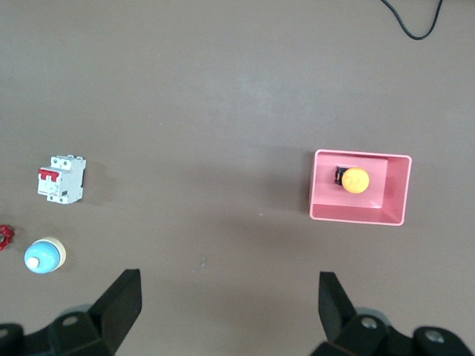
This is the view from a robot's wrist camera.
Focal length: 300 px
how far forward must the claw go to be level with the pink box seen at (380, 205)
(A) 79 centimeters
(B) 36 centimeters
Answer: B
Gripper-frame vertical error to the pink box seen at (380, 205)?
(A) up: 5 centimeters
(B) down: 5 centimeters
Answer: B
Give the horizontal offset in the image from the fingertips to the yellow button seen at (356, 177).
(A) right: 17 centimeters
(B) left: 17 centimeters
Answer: A
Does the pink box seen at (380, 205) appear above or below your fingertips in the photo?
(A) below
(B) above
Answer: B
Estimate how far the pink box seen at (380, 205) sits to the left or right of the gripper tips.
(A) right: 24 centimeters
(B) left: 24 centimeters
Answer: A
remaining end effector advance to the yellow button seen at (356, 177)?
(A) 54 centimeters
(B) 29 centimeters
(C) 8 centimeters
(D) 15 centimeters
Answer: B
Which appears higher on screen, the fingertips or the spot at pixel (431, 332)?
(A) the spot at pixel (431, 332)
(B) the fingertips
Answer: B
